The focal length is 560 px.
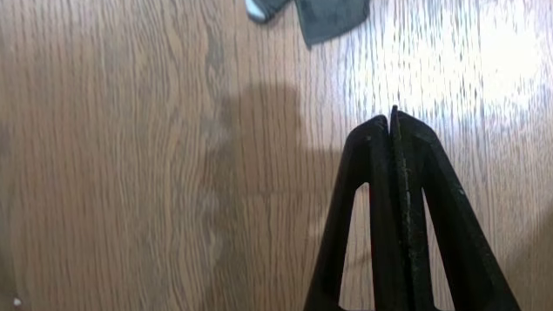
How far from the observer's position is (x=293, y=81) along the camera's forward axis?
56.4 cm

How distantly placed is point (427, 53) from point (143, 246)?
0.353m

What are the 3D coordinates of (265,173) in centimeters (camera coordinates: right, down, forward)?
(-1.3, 1.8, 57.8)

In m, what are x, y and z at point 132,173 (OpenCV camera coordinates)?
(-0.148, 0.018, 0.595)

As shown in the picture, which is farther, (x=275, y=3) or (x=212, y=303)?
(x=212, y=303)

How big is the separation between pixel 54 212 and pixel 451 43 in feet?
1.457

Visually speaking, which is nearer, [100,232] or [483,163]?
[483,163]

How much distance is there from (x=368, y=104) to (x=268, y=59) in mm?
110

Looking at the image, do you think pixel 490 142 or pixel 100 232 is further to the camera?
pixel 100 232

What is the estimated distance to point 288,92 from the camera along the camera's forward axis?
566 millimetres

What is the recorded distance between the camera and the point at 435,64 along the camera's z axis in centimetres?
54.5

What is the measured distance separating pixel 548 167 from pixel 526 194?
0.035 meters

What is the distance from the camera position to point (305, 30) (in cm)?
55.5

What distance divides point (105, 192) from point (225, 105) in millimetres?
154

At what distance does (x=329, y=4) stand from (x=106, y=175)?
0.940ft

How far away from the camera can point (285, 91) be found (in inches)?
22.29

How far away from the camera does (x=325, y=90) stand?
561 millimetres

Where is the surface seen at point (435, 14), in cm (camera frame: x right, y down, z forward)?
(15.6, -14.1, 53.9)

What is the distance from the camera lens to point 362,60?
553mm

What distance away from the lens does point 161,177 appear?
59.2 cm

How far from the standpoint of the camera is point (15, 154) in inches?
24.00
